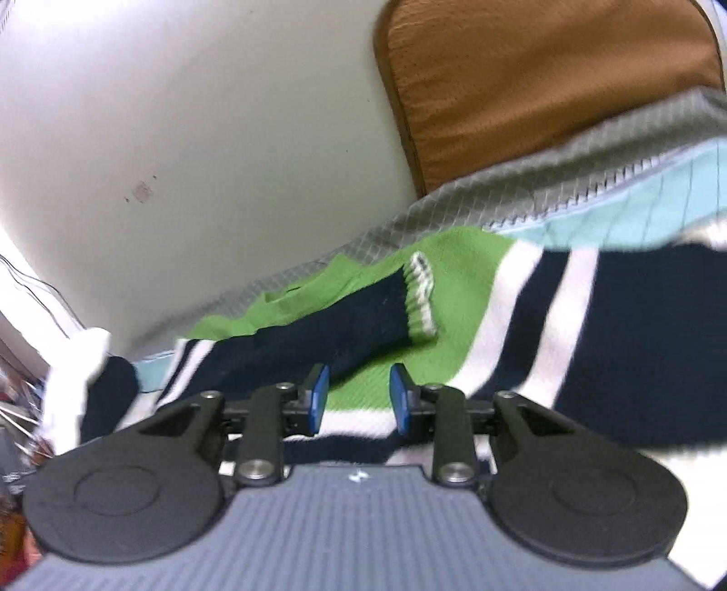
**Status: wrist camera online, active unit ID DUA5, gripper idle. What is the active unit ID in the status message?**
DUA5

**How much more depth does pixel 200,108 have than pixel 539,413 (metres)? Just the number.**
0.228

**Tell me if the brown cushion at 545,86 is beyond 0.5 metres from the camera. Return a boolean.**
False

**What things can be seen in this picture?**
Striped fabric, a brown padded item, a pale wall, cables and a gripper

**Which has the lower depth value, pixel 113,444 or pixel 251,212?**
pixel 113,444

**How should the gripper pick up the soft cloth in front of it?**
Pinch a raised fold and lift gently

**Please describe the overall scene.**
A black two-fingered gripper with blue parts points toward a surface covered with a crumpled striped cloth. A padded item leans against a plain pale wall behind it. Some cables and blurry clutter are off to the left.

